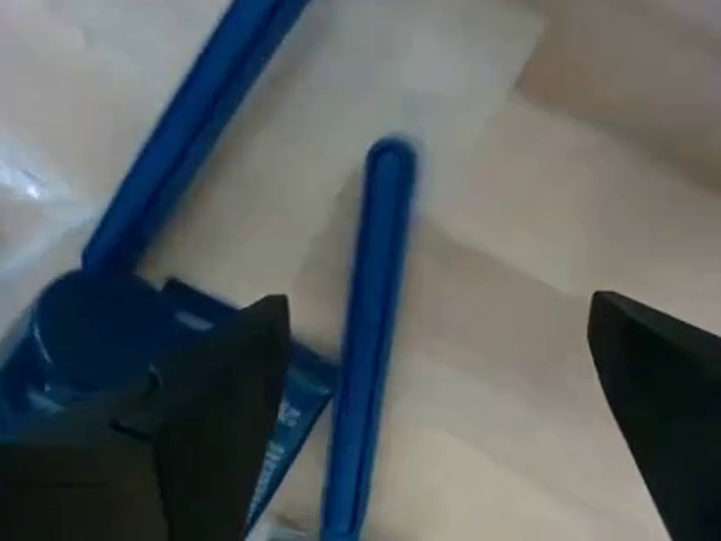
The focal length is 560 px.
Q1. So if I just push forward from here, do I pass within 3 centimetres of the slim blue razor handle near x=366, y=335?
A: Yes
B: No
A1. A

